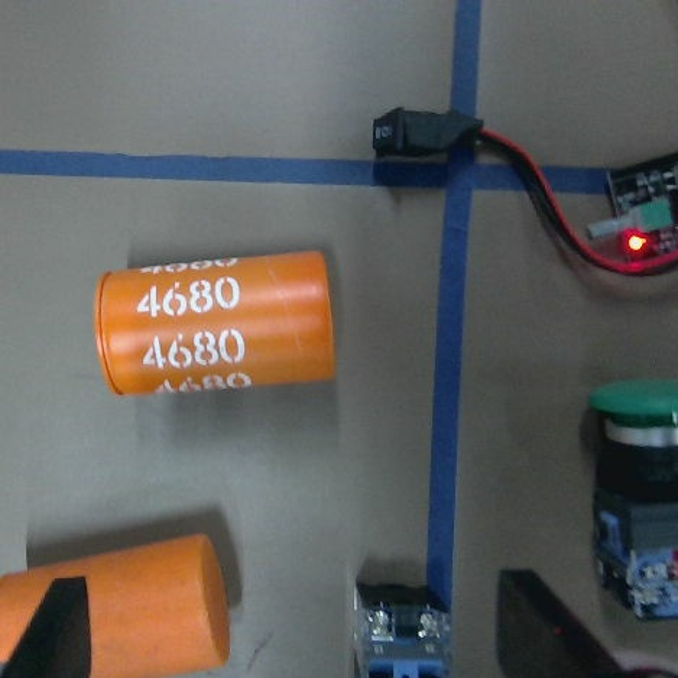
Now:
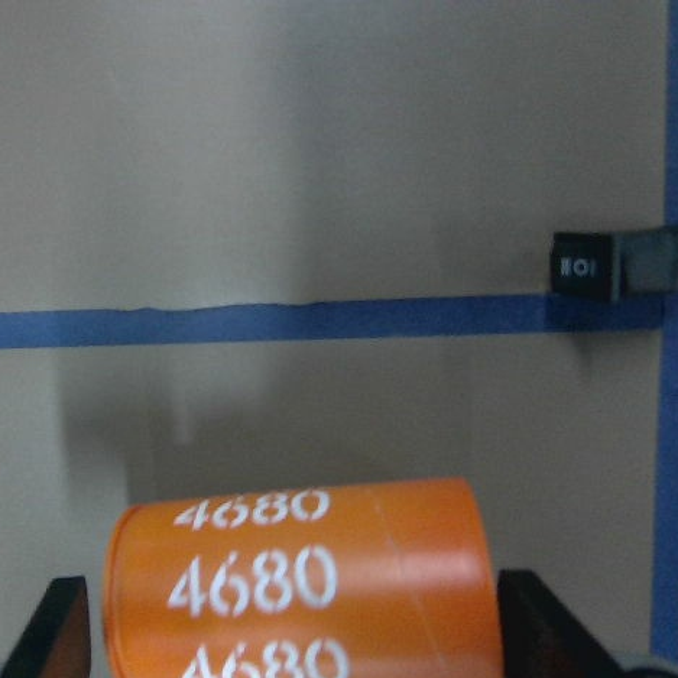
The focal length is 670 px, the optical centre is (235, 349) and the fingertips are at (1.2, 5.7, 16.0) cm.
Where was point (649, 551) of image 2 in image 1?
[434, 334]
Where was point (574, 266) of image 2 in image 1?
[382, 132]
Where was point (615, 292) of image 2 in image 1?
[399, 143]
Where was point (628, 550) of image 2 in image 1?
[421, 332]
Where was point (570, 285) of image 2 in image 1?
[379, 145]
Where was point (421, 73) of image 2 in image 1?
[296, 12]
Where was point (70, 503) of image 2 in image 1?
[66, 279]
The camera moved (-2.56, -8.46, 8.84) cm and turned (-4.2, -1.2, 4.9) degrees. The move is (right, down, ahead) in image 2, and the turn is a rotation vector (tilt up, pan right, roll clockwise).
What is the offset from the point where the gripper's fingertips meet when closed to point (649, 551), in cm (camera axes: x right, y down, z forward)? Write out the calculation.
In image 1: (434, 334)
Lens distortion: small
Without the rotation = (434, 334) rotated by (4.2, 1.2, -4.9) degrees = (446, 267)
Parallax in y = 267 - 551 = -284 px
Pixels from centre = 267 - 349 = -82 px
Depth = (focal length * move down - pixels from centre * move ahead) / parallax = (670 * (-8.46) - (-82) * 8.84) / (-284) = (-5668.2 - (-724.88)) / (-284) = -4943.32 / (-284) = 17.4 cm
Right of the camera = (x - centre x) * depth / focal length = (649 - 235) * 17.4 / 670 = 10.8 cm
Down from the camera = (y - centre y) * depth / focal length = (551 - 349) * 17.4 / 670 = 5.2 cm
Offset = (right, down, depth) - fingertips = (10.8, 5.2, 17.4) - (1.2, 5.7, 16.0) = (9.6, -0.5, 1.4) cm
Between the fingers? no
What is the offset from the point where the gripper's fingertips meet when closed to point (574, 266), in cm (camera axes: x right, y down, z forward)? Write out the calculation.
In image 1: (382, 132)
Lens distortion: small
Without the rotation = (382, 132) rotated by (4.2, 1.2, -4.9) degrees = (379, 62)
Parallax in y = 62 - 266 = -204 px
Pixels from centre = 62 - 349 = -287 px
Depth = (focal length * move down - pixels from centre * move ahead) / parallax = (670 * (-8.46) - (-287) * 8.84) / (-204) = (-5668.2 - (-2537.08)) / (-204) = -3131.12 / (-204) = 15.3 cm
Right of the camera = (x - centre x) * depth / focal length = (574 - 235) * 15.3 / 670 = 7.7 cm
Down from the camera = (y - centre y) * depth / focal length = (266 - 349) * 15.3 / 670 = -1.9 cm
Offset = (right, down, depth) - fingertips = (7.7, -1.9, 15.3) - (1.2, 5.7, 16.0) = (6.5, -7.6, -0.7) cm
Between the fingers? no
